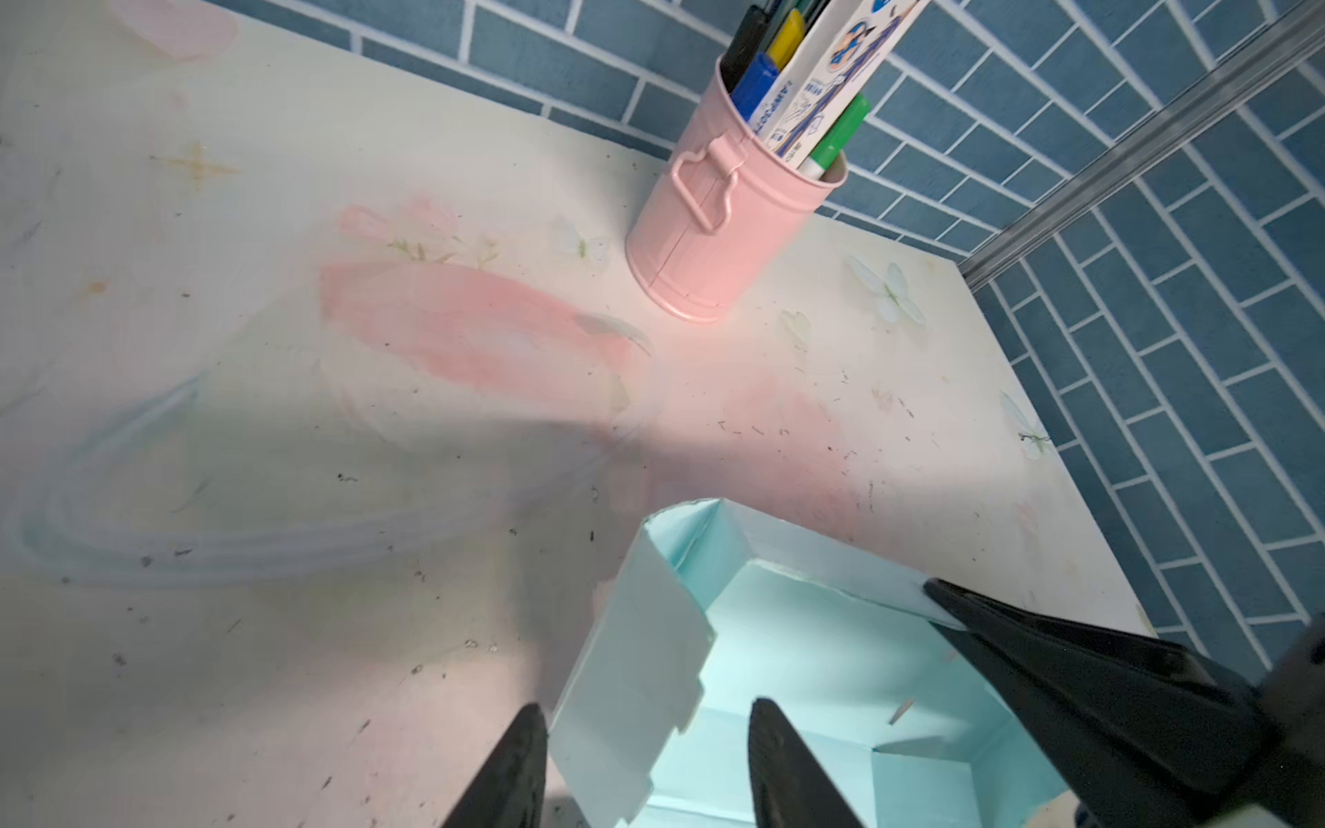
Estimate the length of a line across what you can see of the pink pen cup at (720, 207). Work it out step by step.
Actual size ≈ 11.4 cm
Opposite edges: (656, 302), (763, 145)
Size in pixels = sqrt((763 - 656)^2 + (302 - 145)^2) = 190 px
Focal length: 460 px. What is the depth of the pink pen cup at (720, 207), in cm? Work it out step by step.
Depth = focal length * actual size / size in pixels = 460 * 11.4 / 190 = 27.6 cm
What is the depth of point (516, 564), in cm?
21.9
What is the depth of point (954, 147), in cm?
50.3
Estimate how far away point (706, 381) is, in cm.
32.8
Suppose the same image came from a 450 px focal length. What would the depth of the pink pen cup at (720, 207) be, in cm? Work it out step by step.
Depth = focal length * actual size / size in pixels = 450 * 11.4 / 190 = 27.0 cm
